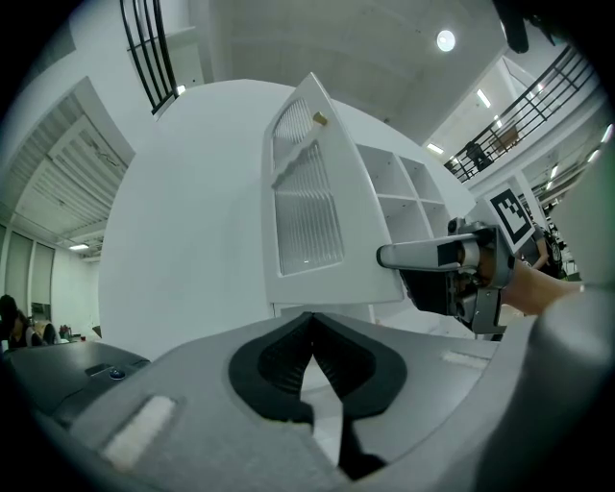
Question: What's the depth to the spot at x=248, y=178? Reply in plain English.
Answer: The estimated depth of the spot at x=248, y=178 from the camera is 0.702m.

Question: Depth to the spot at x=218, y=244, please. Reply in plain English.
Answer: The spot at x=218, y=244 sits 0.585m from the camera.

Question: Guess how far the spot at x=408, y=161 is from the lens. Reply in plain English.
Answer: The camera is separated from the spot at x=408, y=161 by 0.700m.

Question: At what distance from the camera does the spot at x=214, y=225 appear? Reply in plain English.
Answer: The range from the camera to the spot at x=214, y=225 is 0.603m.

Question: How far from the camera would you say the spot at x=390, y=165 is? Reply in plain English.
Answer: The camera sees the spot at x=390, y=165 at a depth of 0.694m.

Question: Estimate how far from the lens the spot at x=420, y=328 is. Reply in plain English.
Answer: The camera is separated from the spot at x=420, y=328 by 0.644m.

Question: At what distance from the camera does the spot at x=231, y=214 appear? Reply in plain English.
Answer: Seen from the camera, the spot at x=231, y=214 lies at a depth of 0.633m.

